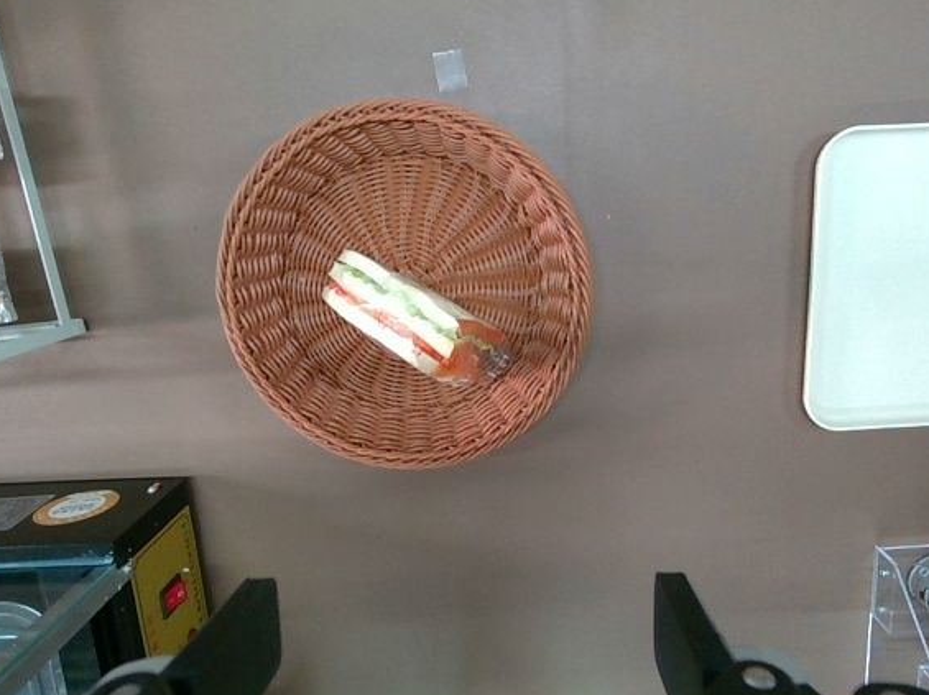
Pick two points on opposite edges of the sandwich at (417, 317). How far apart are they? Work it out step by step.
Actual size ≈ 5.4 cm
Edge pixels: (395, 354), (433, 293)
Size in the image = √((433 - 395)² + (354 - 293)²) = 72 px
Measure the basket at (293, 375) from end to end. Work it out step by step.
Actual size ≈ 29.7 cm
Edge pixels: (216, 285), (592, 285)
Size in the image = 592 - 216 = 376 px
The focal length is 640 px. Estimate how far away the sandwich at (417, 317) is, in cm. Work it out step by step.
Depth = focal length · actual size / size in the image = 640 · 5.4 / 72 = 48.0 cm
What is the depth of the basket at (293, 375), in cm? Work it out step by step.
Depth = focal length · actual size / size in the image = 640 · 29.7 / 376 = 50.6 cm
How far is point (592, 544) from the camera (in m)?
0.612
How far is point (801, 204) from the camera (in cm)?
53.9
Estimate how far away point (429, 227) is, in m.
0.529
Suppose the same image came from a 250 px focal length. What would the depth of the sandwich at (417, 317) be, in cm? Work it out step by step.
Depth = focal length · actual size / size in the image = 250 · 5.4 / 72 = 18.8 cm
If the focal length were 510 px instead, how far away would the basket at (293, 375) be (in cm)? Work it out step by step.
Depth = focal length · actual size / size in the image = 510 · 29.7 / 376 = 40.3 cm
